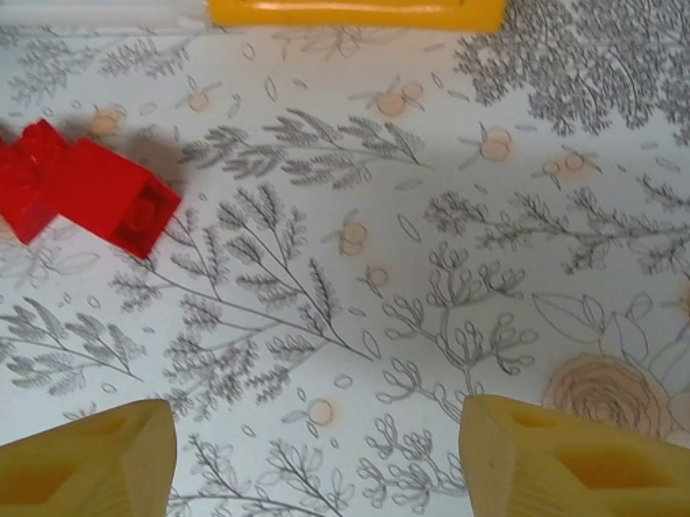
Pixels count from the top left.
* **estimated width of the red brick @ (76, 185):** 0.031 m
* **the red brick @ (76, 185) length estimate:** 0.047 m
